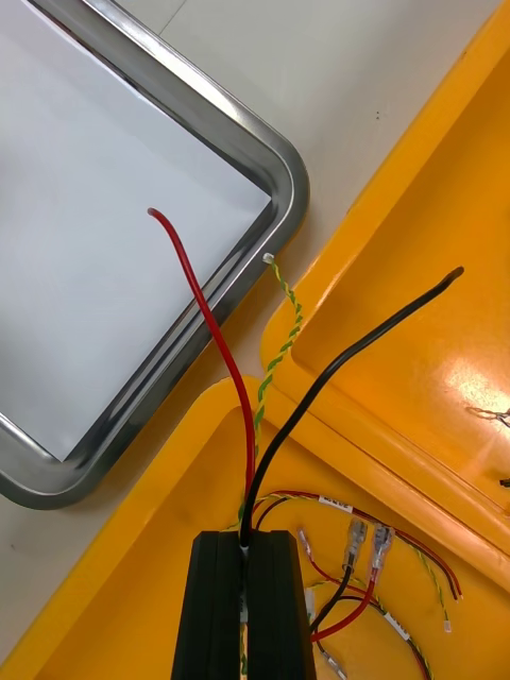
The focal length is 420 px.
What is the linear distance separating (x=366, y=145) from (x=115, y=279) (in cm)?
18.2

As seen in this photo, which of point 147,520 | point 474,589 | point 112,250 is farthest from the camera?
point 474,589

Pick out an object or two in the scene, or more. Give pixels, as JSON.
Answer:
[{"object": "yellow bin", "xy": [128, 553]}]

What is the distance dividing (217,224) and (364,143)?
0.360 ft

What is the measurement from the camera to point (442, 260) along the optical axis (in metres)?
0.270

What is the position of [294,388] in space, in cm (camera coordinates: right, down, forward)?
(2.4, 2.4, 20.4)

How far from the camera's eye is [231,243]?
26.2cm

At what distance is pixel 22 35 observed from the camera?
253 millimetres

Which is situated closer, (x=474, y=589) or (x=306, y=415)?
(x=306, y=415)

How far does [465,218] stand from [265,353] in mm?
172

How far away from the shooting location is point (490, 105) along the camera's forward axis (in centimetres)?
26.8

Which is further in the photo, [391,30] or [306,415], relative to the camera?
[391,30]

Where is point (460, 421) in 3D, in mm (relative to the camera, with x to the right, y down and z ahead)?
(142, 54, 275)

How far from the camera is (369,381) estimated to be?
0.271 metres

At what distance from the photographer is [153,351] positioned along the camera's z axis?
0.262 metres

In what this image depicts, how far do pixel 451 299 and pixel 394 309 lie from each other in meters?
0.038

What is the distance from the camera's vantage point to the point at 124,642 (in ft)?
0.888

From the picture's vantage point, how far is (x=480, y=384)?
275 mm
